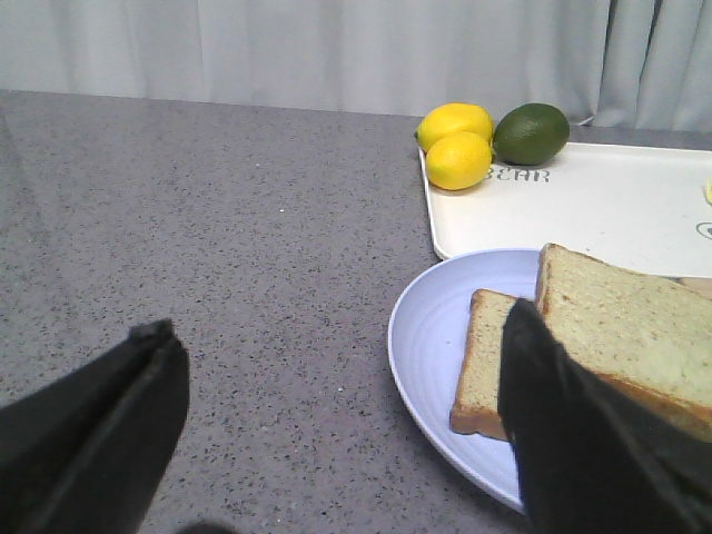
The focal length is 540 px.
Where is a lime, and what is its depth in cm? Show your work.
Location: (530, 135)
Edges: (494, 134), (569, 134)
Size in the image = 569 - 494 = 75 px
True size ≈ 7.8 cm
Depth = focal length * true size / size in the image = 540 * 7.8 / 75 = 56.2 cm
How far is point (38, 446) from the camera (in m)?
0.065
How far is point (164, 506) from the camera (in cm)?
27.1
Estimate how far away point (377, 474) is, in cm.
29.2
